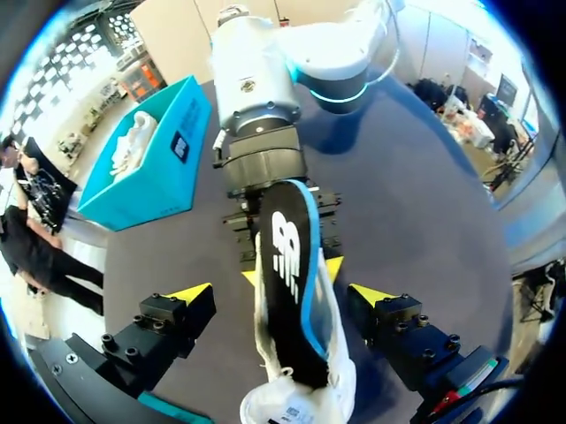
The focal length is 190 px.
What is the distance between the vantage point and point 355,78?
0.173 m

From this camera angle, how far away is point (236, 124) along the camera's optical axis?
0.574 feet

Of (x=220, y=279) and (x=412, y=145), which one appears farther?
(x=412, y=145)

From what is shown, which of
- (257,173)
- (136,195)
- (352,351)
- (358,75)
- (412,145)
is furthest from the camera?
(412,145)

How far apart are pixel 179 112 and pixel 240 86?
9.59 inches

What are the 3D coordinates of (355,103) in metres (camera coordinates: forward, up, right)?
(0.242, 0.179, 0.117)

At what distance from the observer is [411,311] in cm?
6.1

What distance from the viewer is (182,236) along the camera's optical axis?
0.311 m

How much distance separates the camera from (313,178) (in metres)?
0.309

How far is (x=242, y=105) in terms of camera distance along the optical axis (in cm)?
15.8

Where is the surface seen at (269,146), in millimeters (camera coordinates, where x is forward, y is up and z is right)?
(165, 65, -11)

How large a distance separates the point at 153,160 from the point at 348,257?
32.6cm

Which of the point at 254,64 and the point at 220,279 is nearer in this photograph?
the point at 254,64

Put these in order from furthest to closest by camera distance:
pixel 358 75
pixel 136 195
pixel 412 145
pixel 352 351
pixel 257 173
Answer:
pixel 412 145 → pixel 136 195 → pixel 352 351 → pixel 358 75 → pixel 257 173

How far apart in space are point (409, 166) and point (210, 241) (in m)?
0.387

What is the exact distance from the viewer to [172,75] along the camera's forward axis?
58.73 inches

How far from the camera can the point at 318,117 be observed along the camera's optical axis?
0.374 meters

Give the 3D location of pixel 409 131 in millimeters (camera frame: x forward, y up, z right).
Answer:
(319, 194, 291)

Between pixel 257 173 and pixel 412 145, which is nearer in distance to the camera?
pixel 257 173

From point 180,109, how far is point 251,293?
38.5cm

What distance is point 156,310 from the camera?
0.061m

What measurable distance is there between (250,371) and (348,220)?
270mm

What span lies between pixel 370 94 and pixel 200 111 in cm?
46.1
